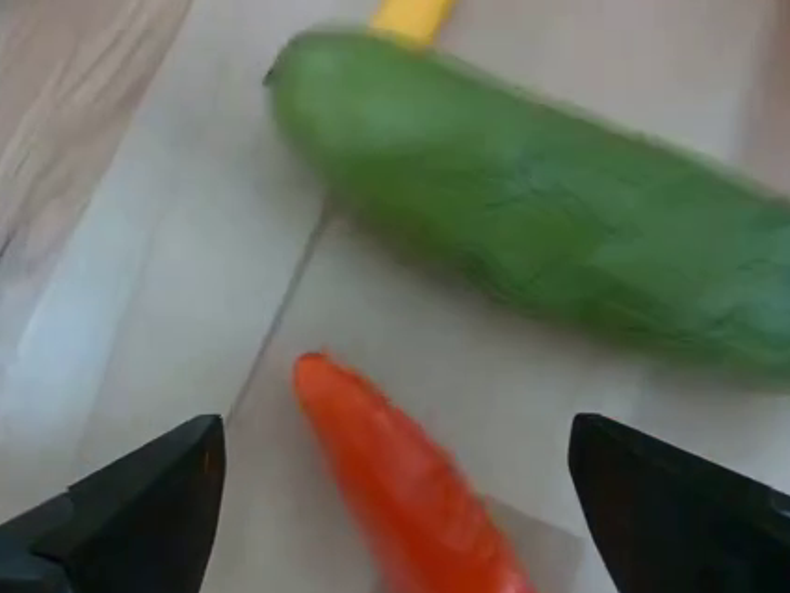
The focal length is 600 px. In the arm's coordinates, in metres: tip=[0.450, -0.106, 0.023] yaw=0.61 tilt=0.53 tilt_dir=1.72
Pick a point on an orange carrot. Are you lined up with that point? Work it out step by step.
Orange carrot: pixel (421, 512)
Spot straight below the gripper: (387, 444)
Error right in the picture ~ 0.006 m
Error up in the picture ~ -0.013 m
Picture right, in the arm's axes = (cos(yaw), sin(yaw)) = (cos(0.61), sin(0.61)) = (0.820, 0.573)
Picture up, in the arm's axes = (-sin(yaw), cos(yaw)) = (-0.573, 0.820)
Move = error right * picture right + error up * picture up = 0.006 * (0.820, 0.573) + (-0.013) * (-0.573, 0.820) = (0.012, -0.007) m
New position = tip + move = (0.450, -0.106) + (0.012, -0.007) = (0.462, -0.113) m
Length of the move = sqrt(0.012**2 + (-0.007)**2) = 0.014 m
Lined up (within 0.02 m)? 0.014 < 0.02, so yes
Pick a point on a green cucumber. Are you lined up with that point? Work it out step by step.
Green cucumber: pixel (614, 261)
Spot straight below the gripper: (387, 444)
Error right in the picture ~ 0.038 m
Error up in the picture ~ 0.033 m
Picture right, in the arm's axes = (cos(yaw), sin(yaw)) = (cos(0.61), sin(0.61)) = (0.820, 0.573)
Picture up, in the arm's axes = (-sin(yaw), cos(yaw)) = (-0.573, 0.820)
Move = error right * picture right + error up * picture up = 0.038 * (0.820, 0.573) + 0.033 * (-0.573, 0.820) = (0.012, 0.049) m
New position = tip + move = (0.450, -0.106) + (0.012, 0.049) = (0.462, -0.057) m
Length of the move = sqrt(0.012**2 + 0.049**2) = 0.050 m
Lined up (within 0.02 m)? 0.050 >= 0.02, so no
